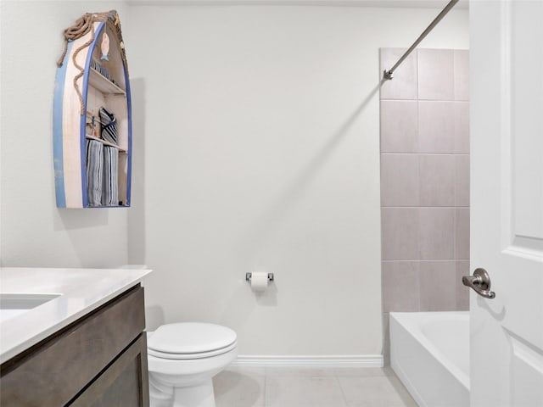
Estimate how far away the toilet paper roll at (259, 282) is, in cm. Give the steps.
Edges: (259, 271), (259, 291)
Physical size ≈ 12.2 cm
Size in pixels = 291 - 271 = 20 px
Focal length ≈ 330 px
Distance = focal length · physical size / size in pixels = 330 · 12.2 / 20 = 201.3 cm
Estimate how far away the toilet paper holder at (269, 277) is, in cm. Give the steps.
Edges: (245, 277), (274, 277)
Physical size ≈ 18.5 cm
Size in pixels = 274 - 245 = 29 px
Distance = focal length · physical size / size in pixels = 330 · 18.5 / 29 = 210.5 cm
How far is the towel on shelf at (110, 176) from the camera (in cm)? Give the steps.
Edges: (110, 146), (110, 206)
Physical size ≈ 30.0 cm
Size in pixels = 206 - 146 = 60 px
Distance = focal length · physical size / size in pixels = 330 · 30.0 / 60 = 165.0 cm
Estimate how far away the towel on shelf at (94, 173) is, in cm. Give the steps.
Edges: (94, 139), (94, 207)
Physical size ≈ 30.3 cm
Size in pixels = 207 - 139 = 68 px
Distance = focal length · physical size / size in pixels = 330 · 30.3 / 68 = 147.0 cm
